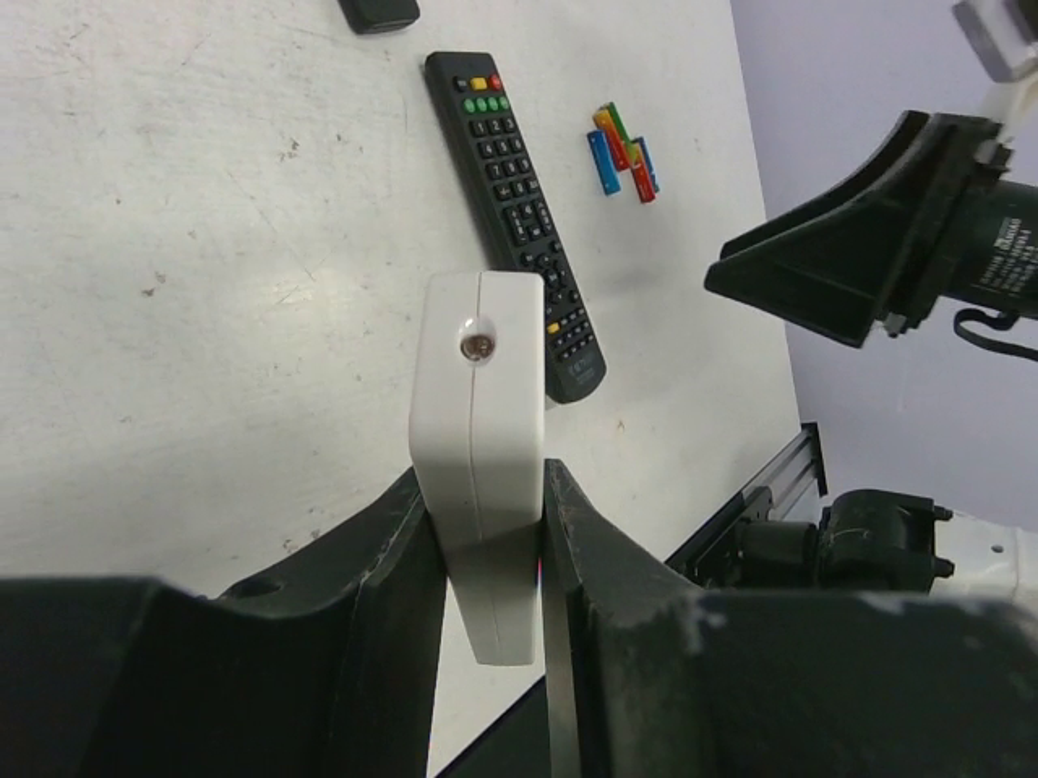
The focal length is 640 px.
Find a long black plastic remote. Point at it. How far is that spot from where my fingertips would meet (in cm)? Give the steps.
Where the fingertips would meet: pixel (494, 469), depth ≈ 14.9 cm
Long black plastic remote: pixel (474, 104), depth ≈ 30.9 cm
Forward = object depth - fingertip depth = 30.9 - 14.9 = 16.0 cm
Right of the fingertips ≈ -1.5 cm
Down from the fingertips ≈ -15.9 cm
Total distance = √(forward² + right² + down²) = √(16.0² + (-1.5)² + (-15.9)²) = 22.6 cm
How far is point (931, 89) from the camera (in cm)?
64.7
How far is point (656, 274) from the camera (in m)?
0.487
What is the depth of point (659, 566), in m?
0.085
